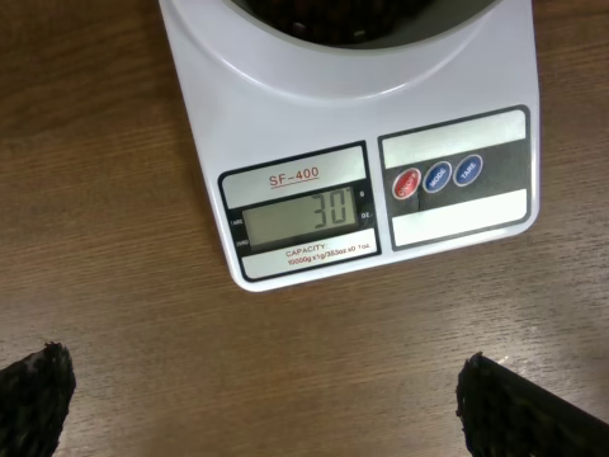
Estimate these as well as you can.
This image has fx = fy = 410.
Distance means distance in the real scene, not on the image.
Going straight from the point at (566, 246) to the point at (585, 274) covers 0.020 meters.
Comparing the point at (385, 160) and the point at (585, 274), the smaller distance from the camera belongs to the point at (385, 160).
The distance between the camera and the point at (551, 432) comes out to 0.072 meters.
